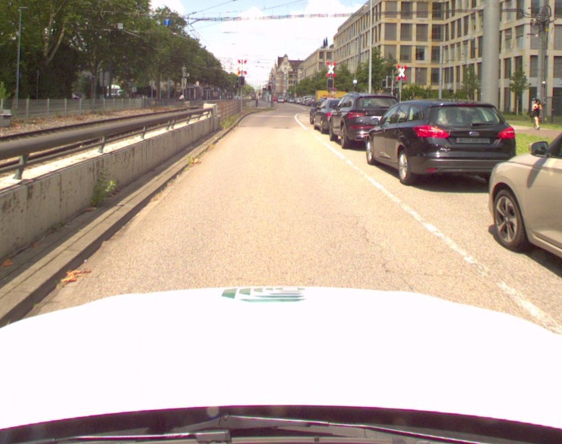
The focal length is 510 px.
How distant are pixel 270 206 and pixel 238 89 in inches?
1760

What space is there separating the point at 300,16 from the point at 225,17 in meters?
4.79

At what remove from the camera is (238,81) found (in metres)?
41.7

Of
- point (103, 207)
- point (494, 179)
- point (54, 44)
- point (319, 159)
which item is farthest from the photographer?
point (54, 44)

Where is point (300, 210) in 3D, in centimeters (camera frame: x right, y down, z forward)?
(24, -17, 698)

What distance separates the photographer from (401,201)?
7.54 metres

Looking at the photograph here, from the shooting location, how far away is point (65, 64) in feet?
163

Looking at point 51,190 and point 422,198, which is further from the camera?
point 422,198

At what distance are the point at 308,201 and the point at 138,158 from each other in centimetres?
311

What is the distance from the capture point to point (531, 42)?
5892 cm

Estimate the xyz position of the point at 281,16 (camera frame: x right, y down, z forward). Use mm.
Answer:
(-7, -12646, 30696)

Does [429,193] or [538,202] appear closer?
[538,202]

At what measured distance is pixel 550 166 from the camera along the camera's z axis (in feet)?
14.9

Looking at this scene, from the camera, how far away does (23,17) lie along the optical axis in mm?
44300

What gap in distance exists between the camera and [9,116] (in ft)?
68.1

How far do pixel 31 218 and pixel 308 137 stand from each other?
14717 mm

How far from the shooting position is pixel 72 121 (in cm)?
2677

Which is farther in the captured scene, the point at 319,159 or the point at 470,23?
the point at 470,23

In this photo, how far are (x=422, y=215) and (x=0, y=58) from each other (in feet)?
128

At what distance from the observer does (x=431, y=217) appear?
259 inches

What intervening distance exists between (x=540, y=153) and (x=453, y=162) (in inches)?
139

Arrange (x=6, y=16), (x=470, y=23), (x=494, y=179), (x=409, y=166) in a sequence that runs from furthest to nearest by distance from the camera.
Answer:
(x=470, y=23) → (x=6, y=16) → (x=409, y=166) → (x=494, y=179)

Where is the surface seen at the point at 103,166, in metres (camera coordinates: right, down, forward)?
(-2.38, -0.71, 6.75)
